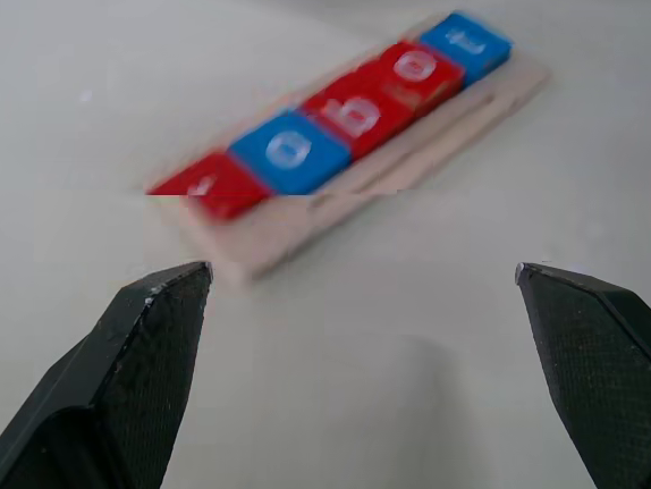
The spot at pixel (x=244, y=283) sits 12.8 centimeters from the camera.
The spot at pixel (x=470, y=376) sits 11.6 centimeters from the camera.
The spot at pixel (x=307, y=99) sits 16.5 centimeters from the camera.
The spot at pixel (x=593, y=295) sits 7.4 centimeters from the camera.
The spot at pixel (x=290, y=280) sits 13.0 centimeters from the camera.
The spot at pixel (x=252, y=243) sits 13.2 centimeters from the camera.
